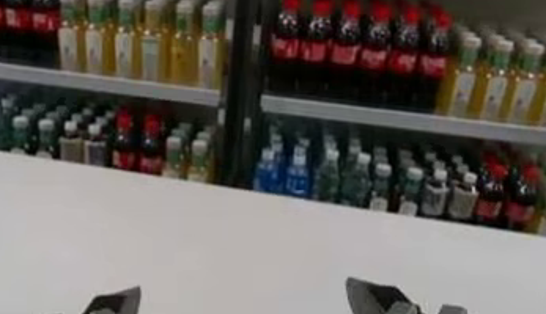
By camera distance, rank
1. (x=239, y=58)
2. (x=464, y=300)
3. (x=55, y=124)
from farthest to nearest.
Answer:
(x=55, y=124), (x=239, y=58), (x=464, y=300)

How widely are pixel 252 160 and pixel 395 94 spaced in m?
0.40

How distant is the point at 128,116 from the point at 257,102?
0.39 meters

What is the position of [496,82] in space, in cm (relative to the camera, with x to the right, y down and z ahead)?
(52.7, -17.6, 127.5)

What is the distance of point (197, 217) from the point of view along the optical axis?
1.800 feet

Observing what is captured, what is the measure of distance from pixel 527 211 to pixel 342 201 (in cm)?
46.6

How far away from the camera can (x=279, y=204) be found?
1.966ft

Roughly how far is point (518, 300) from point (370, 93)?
2.880ft

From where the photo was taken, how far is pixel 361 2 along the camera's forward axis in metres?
1.38

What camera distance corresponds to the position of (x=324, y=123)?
5.056ft

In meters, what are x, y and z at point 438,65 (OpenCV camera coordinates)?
(0.391, -0.218, 1.275)

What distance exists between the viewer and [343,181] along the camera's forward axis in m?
1.37

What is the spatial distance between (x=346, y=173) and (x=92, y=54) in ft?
2.38

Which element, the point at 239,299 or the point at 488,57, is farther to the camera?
the point at 488,57

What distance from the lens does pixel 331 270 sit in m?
0.49

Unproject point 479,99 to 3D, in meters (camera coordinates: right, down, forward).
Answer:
(0.498, -0.138, 1.302)

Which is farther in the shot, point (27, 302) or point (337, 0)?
point (337, 0)

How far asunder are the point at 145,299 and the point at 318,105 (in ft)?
3.06

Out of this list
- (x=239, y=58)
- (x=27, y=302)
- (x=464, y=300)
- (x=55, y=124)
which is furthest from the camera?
(x=55, y=124)

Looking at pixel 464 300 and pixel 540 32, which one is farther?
pixel 540 32

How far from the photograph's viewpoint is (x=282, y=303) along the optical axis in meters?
0.44

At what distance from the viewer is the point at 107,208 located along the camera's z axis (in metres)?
0.54

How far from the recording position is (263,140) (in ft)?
4.91
